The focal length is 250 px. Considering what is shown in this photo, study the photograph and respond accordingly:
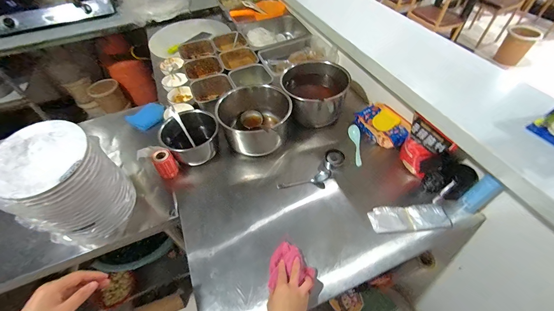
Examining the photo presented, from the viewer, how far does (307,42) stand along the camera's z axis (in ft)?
4.065

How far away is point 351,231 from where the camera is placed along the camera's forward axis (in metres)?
0.702

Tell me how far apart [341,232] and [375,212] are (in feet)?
0.367

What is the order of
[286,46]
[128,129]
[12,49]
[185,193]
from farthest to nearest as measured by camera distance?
[12,49] > [286,46] > [128,129] > [185,193]

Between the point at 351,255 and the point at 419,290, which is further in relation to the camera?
the point at 419,290

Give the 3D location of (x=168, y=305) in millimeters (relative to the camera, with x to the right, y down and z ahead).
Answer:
(-553, 765, 1271)

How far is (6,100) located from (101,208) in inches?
68.89

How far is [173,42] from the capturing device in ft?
5.333

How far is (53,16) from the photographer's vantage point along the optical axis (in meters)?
1.535

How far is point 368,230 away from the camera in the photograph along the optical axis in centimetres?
69.4

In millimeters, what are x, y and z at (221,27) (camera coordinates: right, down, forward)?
(-381, -884, 1723)

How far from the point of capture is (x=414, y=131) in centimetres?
72.5

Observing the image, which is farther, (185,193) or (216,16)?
(216,16)

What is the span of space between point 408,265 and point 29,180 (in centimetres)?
127.2

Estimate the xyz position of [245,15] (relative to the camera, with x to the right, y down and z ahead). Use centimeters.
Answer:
(-17.8, -79.8, 141.7)

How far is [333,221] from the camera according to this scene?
0.721m

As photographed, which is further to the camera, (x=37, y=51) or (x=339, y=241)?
(x=37, y=51)

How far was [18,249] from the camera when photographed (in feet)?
2.348

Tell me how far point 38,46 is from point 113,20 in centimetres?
45.9

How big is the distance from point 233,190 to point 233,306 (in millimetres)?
353

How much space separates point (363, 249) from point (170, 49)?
4.628ft

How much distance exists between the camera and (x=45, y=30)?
5.045ft

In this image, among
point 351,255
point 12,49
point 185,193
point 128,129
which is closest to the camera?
point 351,255
